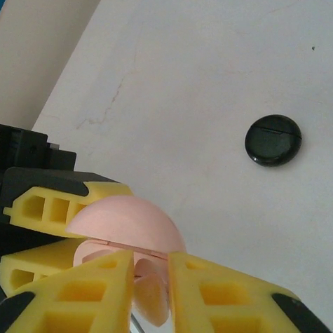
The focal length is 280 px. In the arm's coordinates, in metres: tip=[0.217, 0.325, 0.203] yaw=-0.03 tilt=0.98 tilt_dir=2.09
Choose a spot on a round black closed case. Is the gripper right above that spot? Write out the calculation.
Round black closed case: pixel (273, 141)
Going straight down, the gripper lands at: (151, 263)
Gap right in the image: about 0.009 m
Gap up in the image: about 0.102 m
Image right, in the arm's axes = (cos(yaw), sin(yaw)) = (cos(-0.03), sin(-0.03)) = (1.000, -0.030)
Image up, in the arm's axes = (-sin(yaw), cos(yaw)) = (0.030, 1.000)
Move = gap right * image right + gap up * image up = 0.009 * (1.000, -0.030) + 0.102 * (0.030, 1.000) = (0.012, 0.102) m
Target = tip + move = (0.217, 0.325) + (0.012, 0.102) = (0.229, 0.427) m
Distance to move = sqrt(0.012^2 + 0.102^2) = 0.103 m
Lined up (within 0.02 m)? 0.103 >= 0.02, so no
